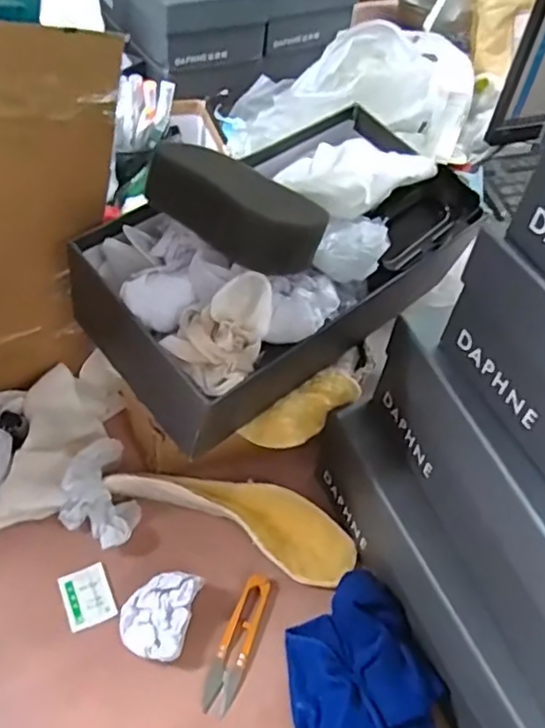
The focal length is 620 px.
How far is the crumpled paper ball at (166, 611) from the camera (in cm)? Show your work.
Endpoints: (175, 570), (146, 659)
True span: about 6.9 cm
Span in pixels = sqrt((175 - 146)^2 + (659 - 570)^2) = 94 px
Depth = focal length * true span / span in pixels = 620 * 6.9 / 94 = 45.5 cm
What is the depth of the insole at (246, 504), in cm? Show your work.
Endpoints: (107, 476), (337, 585)
True span: about 21.2 cm
Span in pixels = sqrt((337 - 107)^2 + (585 - 476)^2) = 255 px
Depth = focal length * true span / span in pixels = 620 * 21.2 / 255 = 51.5 cm
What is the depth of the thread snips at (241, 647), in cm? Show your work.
Endpoints: (265, 576), (208, 715)
True span: about 11.1 cm
Span in pixels = sqrt((265 - 208)^2 + (715 - 576)^2) = 150 px
Depth = focal length * true span / span in pixels = 620 * 11.1 / 150 = 45.9 cm
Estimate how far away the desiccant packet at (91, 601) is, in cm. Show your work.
Endpoints: (76, 571), (95, 626)
True span: about 4.5 cm
Span in pixels = sqrt((95 - 76)^2 + (626 - 571)^2) = 58 px
Depth = focal length * true span / span in pixels = 620 * 4.5 / 58 = 48.1 cm
